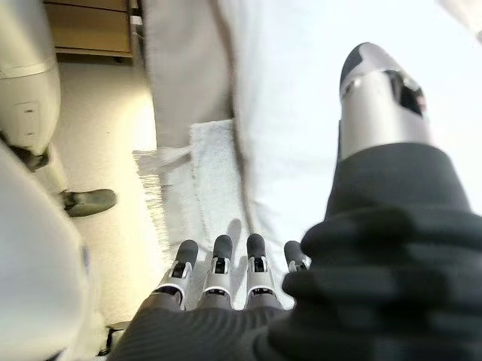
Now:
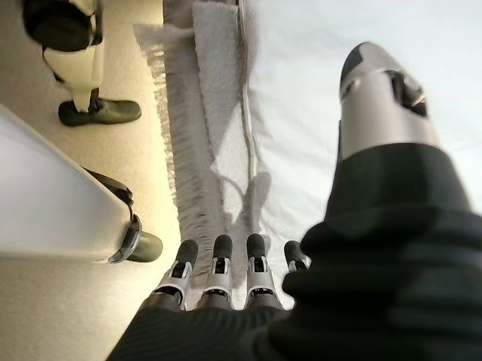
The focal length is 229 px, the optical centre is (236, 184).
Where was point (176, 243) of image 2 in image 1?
hidden
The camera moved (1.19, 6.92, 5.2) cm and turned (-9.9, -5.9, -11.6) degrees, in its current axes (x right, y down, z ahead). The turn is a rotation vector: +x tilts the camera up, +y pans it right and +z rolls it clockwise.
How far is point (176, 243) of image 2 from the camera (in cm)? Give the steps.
Same point in image 1: hidden, so can't triangulate
Depth by eye ~ 50.1 cm
